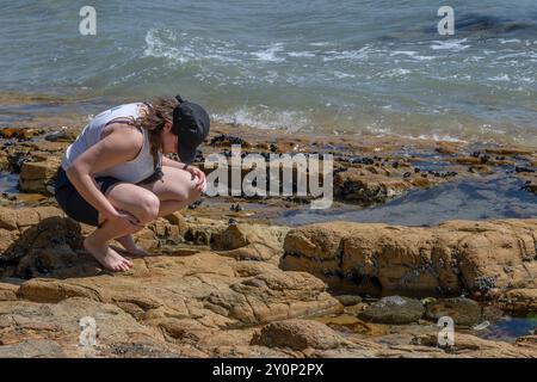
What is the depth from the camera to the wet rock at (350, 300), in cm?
598.0
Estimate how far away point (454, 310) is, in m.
5.781
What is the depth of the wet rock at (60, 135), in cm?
1166.4
